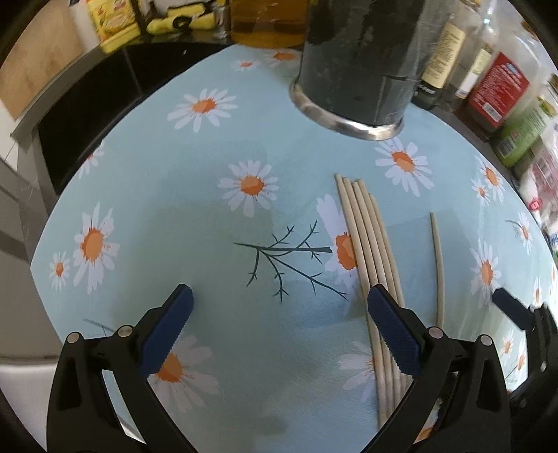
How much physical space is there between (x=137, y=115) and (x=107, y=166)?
0.065 metres

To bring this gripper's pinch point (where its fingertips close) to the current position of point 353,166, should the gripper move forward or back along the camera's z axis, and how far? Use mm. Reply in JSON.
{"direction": "forward", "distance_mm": 19}

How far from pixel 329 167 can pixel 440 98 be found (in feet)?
0.675

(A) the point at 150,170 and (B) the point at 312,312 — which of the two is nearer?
(B) the point at 312,312

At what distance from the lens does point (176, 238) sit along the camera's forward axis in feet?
0.409

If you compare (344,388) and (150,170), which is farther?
(150,170)

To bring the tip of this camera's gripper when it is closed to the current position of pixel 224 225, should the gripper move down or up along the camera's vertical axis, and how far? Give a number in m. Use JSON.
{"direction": "up", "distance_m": 0.036}

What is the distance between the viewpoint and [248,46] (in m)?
0.222

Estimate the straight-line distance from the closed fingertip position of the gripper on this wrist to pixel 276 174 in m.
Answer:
0.072

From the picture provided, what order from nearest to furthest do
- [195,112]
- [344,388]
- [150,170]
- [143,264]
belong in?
[344,388] < [143,264] < [150,170] < [195,112]

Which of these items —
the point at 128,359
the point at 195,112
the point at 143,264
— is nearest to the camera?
the point at 128,359

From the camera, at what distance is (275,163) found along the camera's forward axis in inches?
5.78

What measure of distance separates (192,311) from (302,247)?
7.5cm

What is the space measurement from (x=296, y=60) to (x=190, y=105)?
0.146 metres

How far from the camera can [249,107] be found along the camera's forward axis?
16.9cm

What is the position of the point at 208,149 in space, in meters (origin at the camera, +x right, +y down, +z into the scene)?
(-0.053, -0.059, 0.150)

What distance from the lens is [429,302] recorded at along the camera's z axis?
115mm

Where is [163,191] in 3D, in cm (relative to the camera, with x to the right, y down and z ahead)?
(-8.2, -2.5, 13.6)

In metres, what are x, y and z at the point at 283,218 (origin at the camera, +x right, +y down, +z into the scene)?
(0.003, -0.005, 0.132)

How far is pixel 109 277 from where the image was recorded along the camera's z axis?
112 millimetres

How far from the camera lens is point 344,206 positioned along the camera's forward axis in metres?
0.137

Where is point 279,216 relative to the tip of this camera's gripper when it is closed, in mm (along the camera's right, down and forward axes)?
(1, -41, 2)

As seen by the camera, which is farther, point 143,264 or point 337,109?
point 337,109

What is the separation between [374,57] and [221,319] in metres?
0.187

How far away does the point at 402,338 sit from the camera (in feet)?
0.229

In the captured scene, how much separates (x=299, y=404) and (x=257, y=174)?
0.493 ft

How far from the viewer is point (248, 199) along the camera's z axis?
0.136 metres
